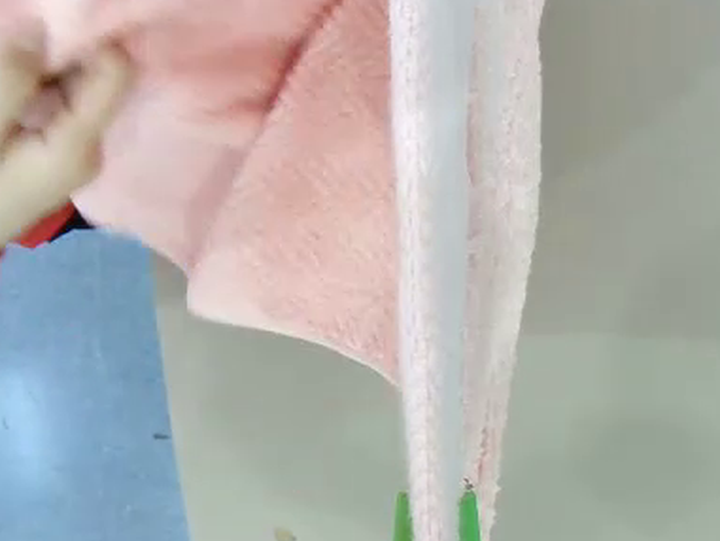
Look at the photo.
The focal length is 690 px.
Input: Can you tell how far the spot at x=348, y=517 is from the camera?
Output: 0.543 metres
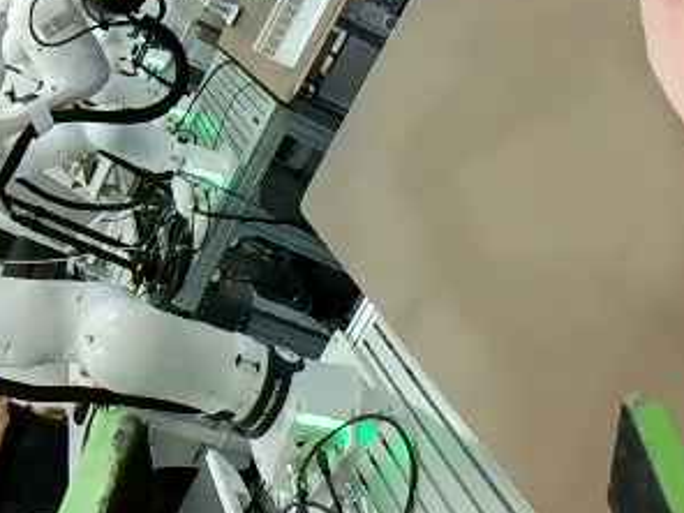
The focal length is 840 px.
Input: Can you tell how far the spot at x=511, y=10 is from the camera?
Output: 0.905 metres
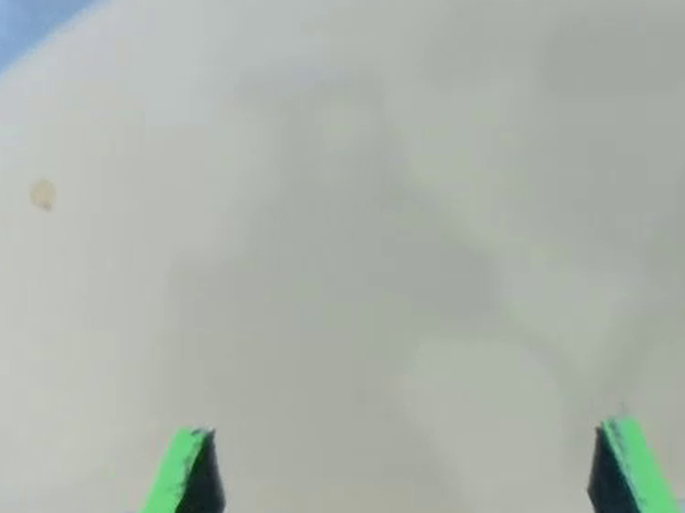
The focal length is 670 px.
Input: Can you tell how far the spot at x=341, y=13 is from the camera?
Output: 0.377 metres
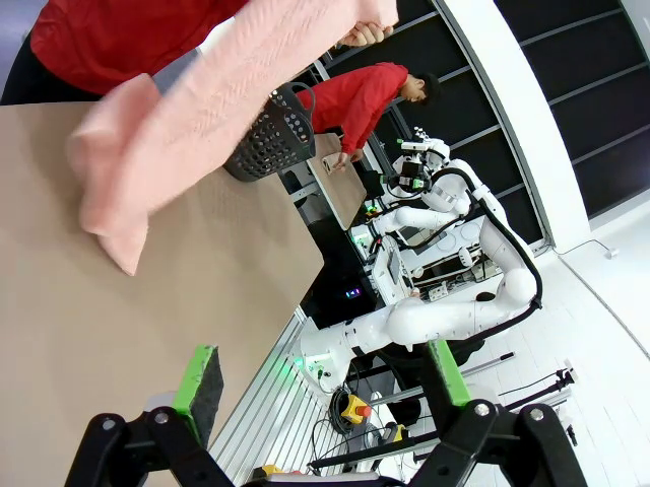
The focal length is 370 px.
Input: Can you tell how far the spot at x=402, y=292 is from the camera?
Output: 2.504 metres
